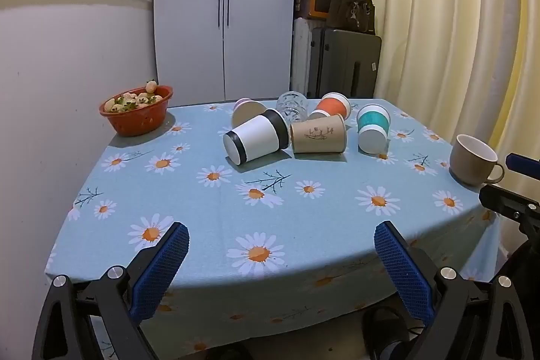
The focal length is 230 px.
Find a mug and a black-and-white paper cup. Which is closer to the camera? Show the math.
Mug: pixel (473, 160), depth ≈ 30.9 cm
Black-and-white paper cup: pixel (262, 136), depth ≈ 35.8 cm
Depths: 30.9 < 35.8
Closer to the camera: mug
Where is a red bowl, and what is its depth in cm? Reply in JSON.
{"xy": [141, 121], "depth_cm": 41.4}
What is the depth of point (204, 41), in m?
1.421
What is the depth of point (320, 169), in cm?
37.3
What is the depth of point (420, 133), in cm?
51.6
